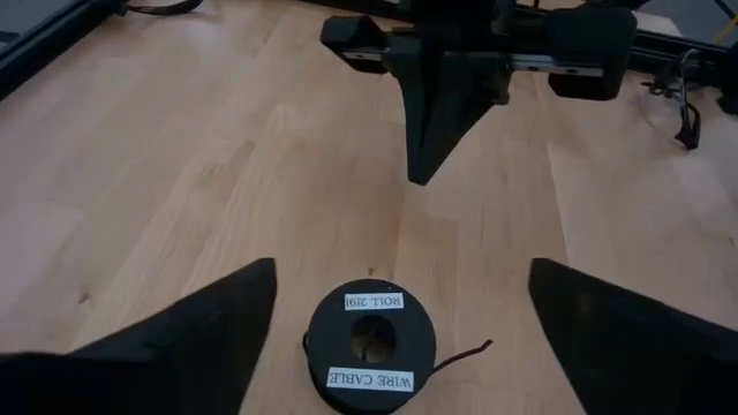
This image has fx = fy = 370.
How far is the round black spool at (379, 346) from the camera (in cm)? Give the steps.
Physical size ≈ 6.9 cm
Edges: (303, 346), (435, 346)
Size in pixels = 435 - 303 = 132 px
Depth = focal length * physical size / size in pixels = 370 * 6.9 / 132 = 19.3 cm
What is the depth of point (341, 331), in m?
0.198
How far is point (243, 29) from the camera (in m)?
0.423
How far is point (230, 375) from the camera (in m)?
0.079
